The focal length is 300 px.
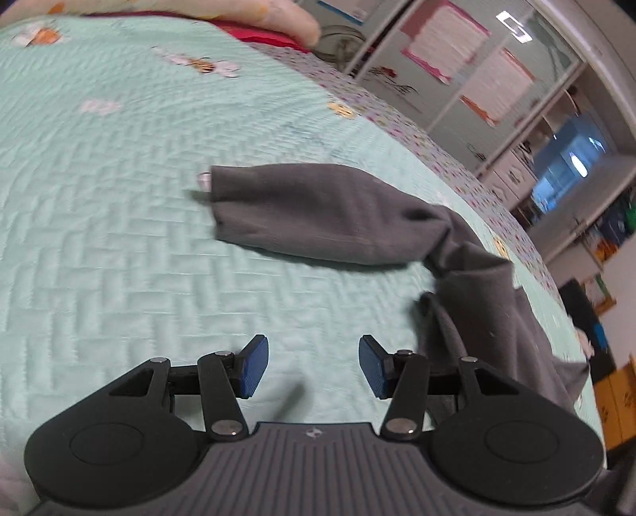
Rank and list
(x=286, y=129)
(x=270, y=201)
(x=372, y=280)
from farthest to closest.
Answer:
(x=286, y=129), (x=372, y=280), (x=270, y=201)

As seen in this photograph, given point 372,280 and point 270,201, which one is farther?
point 372,280

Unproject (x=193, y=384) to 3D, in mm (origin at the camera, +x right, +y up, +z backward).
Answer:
(-38, -37, -84)

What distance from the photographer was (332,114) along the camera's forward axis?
588mm

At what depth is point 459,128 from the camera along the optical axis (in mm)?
1908

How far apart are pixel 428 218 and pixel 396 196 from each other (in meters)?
0.061

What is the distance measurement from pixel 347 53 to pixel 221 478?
249.9 cm

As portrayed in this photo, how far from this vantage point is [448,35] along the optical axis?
148.7 centimetres

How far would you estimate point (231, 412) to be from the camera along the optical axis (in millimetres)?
66

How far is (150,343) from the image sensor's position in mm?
142

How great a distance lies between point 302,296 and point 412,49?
2.321 metres

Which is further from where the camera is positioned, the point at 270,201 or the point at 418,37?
the point at 418,37

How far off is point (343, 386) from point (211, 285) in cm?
11.4

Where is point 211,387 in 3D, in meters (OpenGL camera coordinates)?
(-0.029, -0.033, -0.076)

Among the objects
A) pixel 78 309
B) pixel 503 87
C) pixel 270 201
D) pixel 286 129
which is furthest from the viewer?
pixel 503 87

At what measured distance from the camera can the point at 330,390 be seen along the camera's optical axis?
0.616ft

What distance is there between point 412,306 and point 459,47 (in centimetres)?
229.9

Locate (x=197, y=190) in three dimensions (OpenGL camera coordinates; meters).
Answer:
(-0.100, 0.069, -0.237)

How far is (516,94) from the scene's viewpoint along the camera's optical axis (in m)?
1.567

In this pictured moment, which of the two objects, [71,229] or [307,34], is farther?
[307,34]

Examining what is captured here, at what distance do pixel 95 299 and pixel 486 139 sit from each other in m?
2.524

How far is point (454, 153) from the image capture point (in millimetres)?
2036

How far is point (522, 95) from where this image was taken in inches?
61.05
